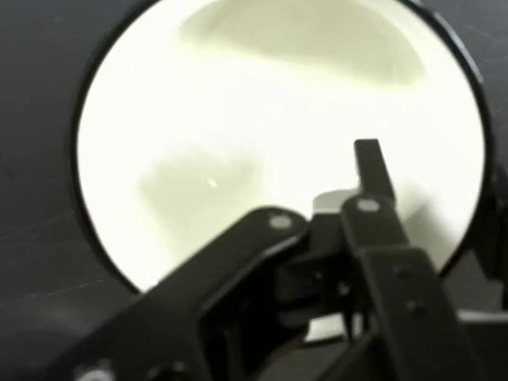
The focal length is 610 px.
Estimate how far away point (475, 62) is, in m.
0.217
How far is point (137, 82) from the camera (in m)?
0.141
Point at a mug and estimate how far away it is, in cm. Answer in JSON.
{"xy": [181, 105], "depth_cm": 15.5}
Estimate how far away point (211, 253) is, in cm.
10.9
